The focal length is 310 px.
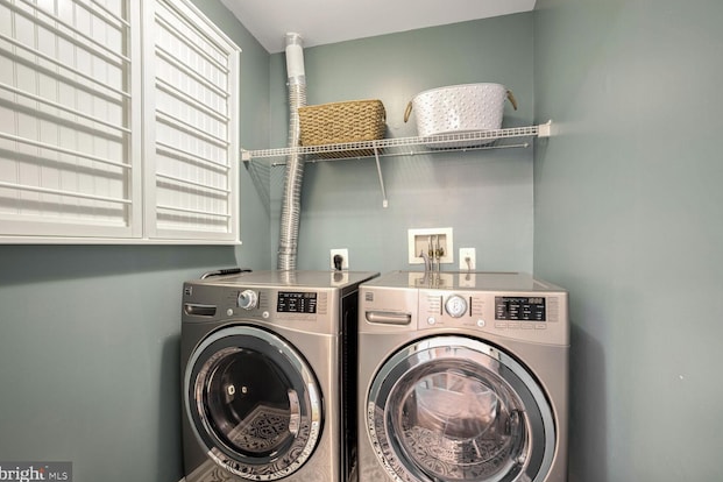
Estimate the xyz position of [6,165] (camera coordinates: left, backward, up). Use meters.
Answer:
(0.92, -0.82, 0.19)

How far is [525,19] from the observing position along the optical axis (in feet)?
5.61

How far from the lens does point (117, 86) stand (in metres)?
1.10

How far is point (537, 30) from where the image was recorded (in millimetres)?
1624

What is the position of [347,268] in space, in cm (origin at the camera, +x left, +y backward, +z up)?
(9, -195, -17)

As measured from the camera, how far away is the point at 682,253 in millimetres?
606

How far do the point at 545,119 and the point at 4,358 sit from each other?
84.2 inches

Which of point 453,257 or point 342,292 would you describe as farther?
point 453,257

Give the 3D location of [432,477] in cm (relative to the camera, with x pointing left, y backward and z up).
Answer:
(-25, -108, -81)

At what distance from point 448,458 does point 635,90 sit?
122cm

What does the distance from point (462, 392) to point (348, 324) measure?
48 centimetres

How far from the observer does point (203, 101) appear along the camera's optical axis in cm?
148

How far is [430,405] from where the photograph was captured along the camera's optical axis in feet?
3.59

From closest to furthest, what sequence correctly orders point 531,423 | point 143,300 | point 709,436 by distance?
1. point 709,436
2. point 531,423
3. point 143,300

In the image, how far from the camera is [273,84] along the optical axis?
2.07m

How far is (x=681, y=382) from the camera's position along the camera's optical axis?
2.01 feet

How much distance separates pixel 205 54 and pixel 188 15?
6.1 inches

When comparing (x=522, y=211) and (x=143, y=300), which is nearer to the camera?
(x=143, y=300)

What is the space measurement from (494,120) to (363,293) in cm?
103

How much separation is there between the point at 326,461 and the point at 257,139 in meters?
1.72

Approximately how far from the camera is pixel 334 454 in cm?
111

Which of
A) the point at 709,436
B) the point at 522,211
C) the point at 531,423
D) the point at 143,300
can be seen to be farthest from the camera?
the point at 522,211

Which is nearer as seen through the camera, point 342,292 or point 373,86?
point 342,292
